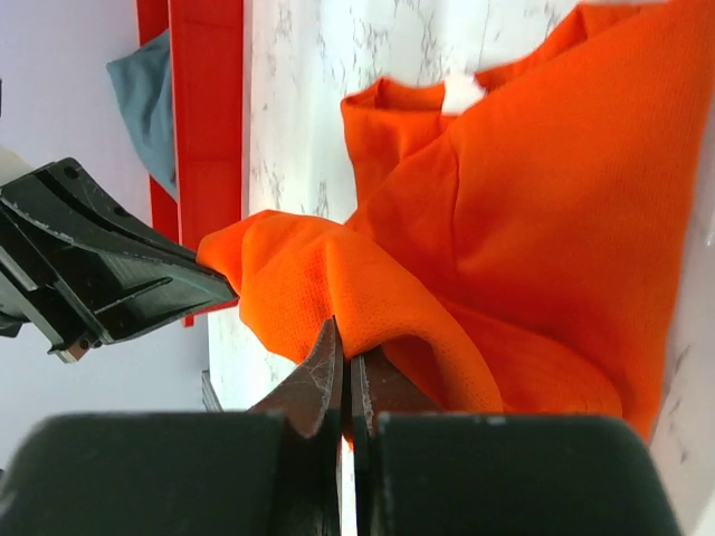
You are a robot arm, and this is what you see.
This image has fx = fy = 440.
- Depth ordering question: the point at <37, 496> in front of the cloth at <536, 190> relative to the camera? (yes/no)
= Yes.
- Depth reading at the point at <78, 95>, in mm?
= 648
- i need the depth for the point at <98, 113>
(Unit: mm)
= 668
- Is distance camera to the point at <673, 395> smaller than 300 millimetres? (yes/no)
= Yes.
- Answer this for the image: the point at <677, 135> closer to the camera than the point at <369, 419>? (yes/no)
= No.
- distance camera the point at <650, 314>
(Unit: mm)
= 145
